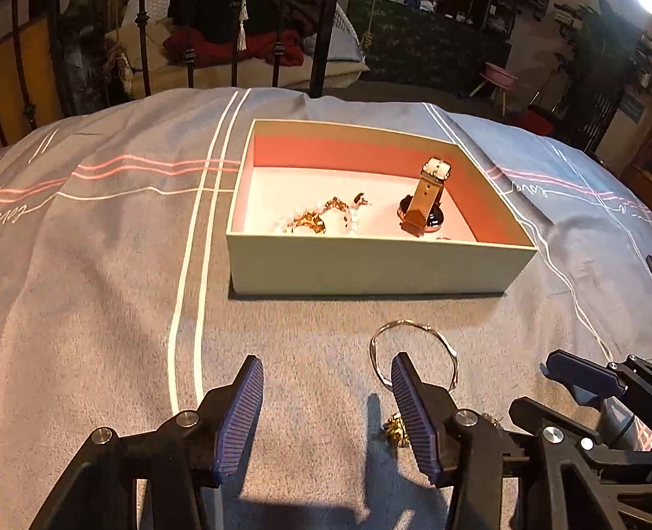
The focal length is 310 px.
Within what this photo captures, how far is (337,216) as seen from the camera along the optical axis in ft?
0.78

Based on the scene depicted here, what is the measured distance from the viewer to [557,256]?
24.6 cm

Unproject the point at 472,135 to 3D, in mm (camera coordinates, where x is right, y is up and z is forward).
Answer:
(218, 198, 395)

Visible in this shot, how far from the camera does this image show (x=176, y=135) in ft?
0.89

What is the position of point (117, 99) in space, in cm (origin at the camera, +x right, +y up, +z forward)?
(-83.1, 67.5, 89.2)

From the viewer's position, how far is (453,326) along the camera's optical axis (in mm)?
180

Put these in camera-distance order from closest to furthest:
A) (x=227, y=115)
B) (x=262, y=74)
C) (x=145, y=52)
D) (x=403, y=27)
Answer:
(x=227, y=115)
(x=145, y=52)
(x=262, y=74)
(x=403, y=27)

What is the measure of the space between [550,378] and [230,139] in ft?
1.15

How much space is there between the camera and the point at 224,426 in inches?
2.83

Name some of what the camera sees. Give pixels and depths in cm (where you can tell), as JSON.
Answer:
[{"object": "open box", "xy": [369, 264], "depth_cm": 16.7}, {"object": "watch", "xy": [423, 199], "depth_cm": 21.6}, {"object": "silver bangle", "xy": [412, 329]}, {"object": "grey-blue cover", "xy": [78, 269], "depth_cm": 15.6}, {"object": "gold trinket", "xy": [396, 431], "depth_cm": 12.8}]

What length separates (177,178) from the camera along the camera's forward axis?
24.1cm

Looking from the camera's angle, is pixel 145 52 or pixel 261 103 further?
pixel 145 52

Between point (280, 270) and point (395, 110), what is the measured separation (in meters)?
0.36

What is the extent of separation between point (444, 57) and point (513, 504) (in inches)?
115.29

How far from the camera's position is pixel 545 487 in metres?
0.04

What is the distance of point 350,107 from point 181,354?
0.38 m

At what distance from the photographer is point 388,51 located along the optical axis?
1.93 metres

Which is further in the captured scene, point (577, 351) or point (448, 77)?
point (448, 77)
